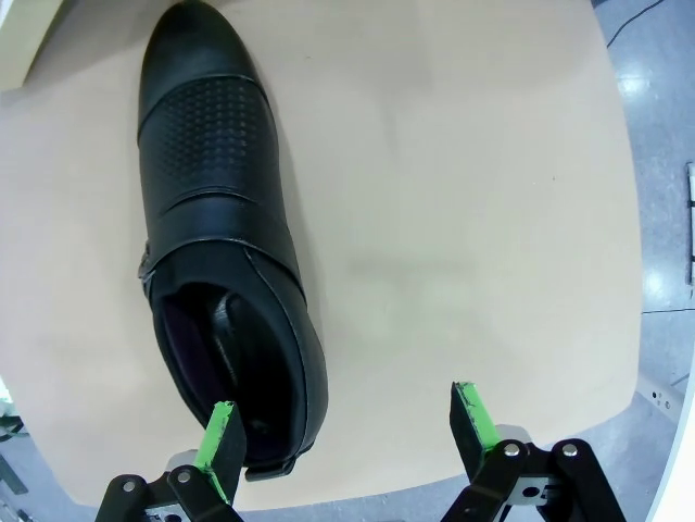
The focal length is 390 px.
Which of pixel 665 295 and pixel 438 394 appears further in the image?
pixel 665 295

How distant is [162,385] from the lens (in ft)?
0.896

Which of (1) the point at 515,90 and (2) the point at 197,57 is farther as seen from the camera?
(1) the point at 515,90

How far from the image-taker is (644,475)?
140.7 cm

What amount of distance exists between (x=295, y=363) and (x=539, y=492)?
11.5 centimetres

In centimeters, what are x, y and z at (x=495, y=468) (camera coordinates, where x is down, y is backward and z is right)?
(4.9, -8.5, 3.7)

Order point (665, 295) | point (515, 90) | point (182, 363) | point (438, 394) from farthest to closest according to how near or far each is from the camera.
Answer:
point (665, 295)
point (438, 394)
point (515, 90)
point (182, 363)

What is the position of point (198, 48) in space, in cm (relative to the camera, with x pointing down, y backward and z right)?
(-12.1, -18.1, -8.1)

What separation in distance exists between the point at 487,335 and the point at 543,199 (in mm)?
102

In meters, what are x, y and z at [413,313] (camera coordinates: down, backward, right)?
(0.028, -0.259, 0.045)

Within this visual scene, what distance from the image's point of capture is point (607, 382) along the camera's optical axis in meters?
0.277

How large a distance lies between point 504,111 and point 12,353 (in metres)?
0.457

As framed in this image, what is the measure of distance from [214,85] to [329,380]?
0.202m

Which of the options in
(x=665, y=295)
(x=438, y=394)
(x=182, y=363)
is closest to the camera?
(x=182, y=363)

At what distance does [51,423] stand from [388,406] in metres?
0.320

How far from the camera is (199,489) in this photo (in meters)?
0.083

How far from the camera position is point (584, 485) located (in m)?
0.072

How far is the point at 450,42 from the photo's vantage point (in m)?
0.219

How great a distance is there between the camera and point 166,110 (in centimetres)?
18.4

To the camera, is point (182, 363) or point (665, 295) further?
point (665, 295)

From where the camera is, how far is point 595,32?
213mm

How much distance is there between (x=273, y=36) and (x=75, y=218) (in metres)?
0.191

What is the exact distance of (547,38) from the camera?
0.216m
